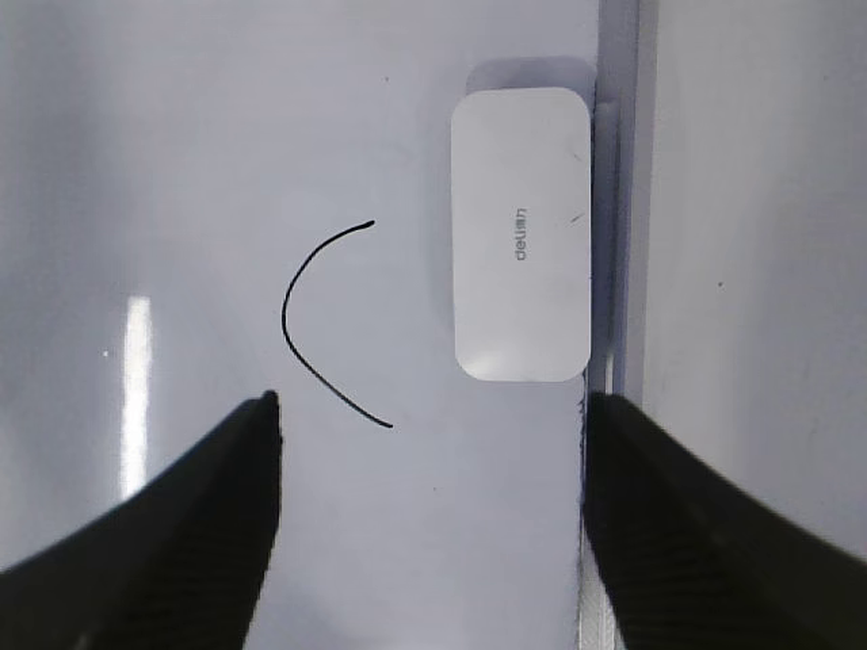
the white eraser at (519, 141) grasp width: 60 mm
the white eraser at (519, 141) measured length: 128 mm
